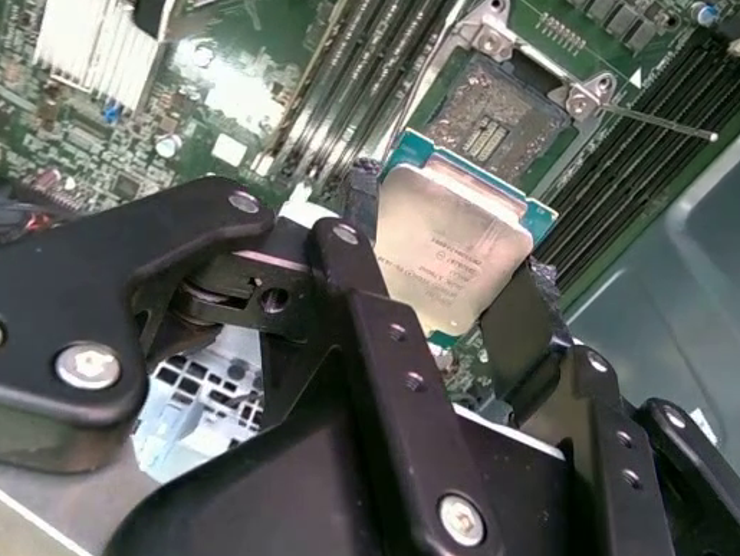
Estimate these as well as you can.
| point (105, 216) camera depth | 8.5 cm |
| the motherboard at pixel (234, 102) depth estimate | 25.5 cm |
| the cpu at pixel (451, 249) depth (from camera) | 14.7 cm |
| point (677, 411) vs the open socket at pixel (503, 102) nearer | point (677, 411) |
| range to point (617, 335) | 25.1 cm |
